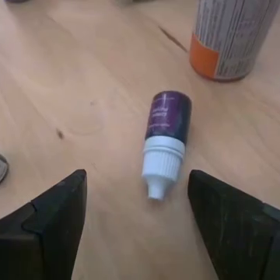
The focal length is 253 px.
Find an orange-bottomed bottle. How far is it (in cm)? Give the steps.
Pixel: (230, 36)
Edges: (193, 30), (263, 43)
Size in the image = sqrt((263 - 193)**2 + (43 - 30)**2) = 71 px
Real size ~ 3.2 cm
Depth = focal length * real size / size in the image = 253 * 3.2 / 71 = 11.4 cm
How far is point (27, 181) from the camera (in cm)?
12.6
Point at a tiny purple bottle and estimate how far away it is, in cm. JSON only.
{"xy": [164, 141], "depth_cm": 10.6}
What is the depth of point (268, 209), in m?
0.069
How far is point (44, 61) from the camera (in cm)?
16.1
